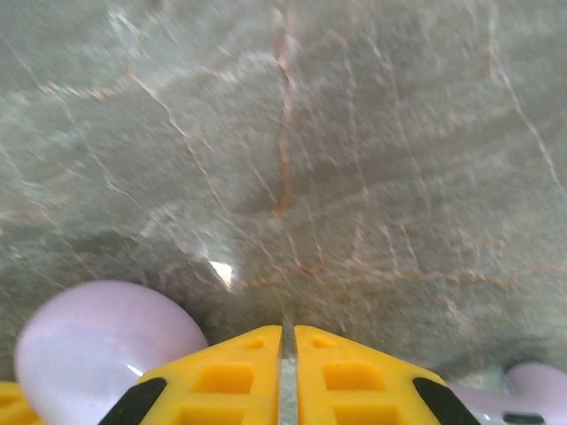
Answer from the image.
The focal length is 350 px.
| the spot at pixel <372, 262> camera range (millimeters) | 81 |
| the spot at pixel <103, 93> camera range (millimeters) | 76 |
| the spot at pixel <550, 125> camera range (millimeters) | 66 |
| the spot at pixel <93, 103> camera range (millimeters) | 77 |
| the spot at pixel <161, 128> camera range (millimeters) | 77 |
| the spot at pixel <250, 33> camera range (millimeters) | 67 |
